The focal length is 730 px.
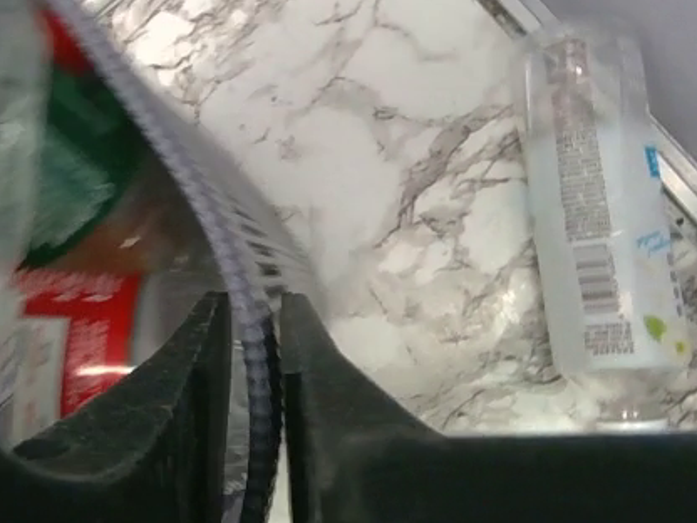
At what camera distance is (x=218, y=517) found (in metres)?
0.117

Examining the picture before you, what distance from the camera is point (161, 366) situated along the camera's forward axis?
102 millimetres

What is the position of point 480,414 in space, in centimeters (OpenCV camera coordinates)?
(6.9, 8.2, 40.3)

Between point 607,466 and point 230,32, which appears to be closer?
point 607,466

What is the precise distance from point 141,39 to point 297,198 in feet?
0.515

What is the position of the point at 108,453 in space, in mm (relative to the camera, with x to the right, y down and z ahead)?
(-24, 19, 72)

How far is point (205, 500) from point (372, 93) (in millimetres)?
363

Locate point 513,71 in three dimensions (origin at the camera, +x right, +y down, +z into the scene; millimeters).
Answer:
(95, -111, 425)

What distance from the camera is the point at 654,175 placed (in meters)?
0.361

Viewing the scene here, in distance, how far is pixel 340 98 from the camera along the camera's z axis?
1.440ft

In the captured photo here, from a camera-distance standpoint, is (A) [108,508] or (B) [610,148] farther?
(B) [610,148]

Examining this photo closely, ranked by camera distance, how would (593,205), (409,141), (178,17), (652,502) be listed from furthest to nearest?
(178,17) > (409,141) > (593,205) > (652,502)

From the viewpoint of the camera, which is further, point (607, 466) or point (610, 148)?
point (610, 148)

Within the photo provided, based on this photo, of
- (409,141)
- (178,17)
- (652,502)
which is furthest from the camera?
(178,17)

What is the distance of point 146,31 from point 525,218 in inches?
10.69

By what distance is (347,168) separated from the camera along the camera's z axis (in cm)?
43.2

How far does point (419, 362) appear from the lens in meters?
0.411

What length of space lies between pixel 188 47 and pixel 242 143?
7.8 centimetres

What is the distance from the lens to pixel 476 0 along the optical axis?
0.435 meters

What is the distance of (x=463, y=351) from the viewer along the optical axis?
40.8 cm

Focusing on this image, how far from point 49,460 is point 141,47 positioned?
442mm

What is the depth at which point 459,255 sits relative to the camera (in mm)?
415

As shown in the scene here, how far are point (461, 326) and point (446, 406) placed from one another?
0.044m
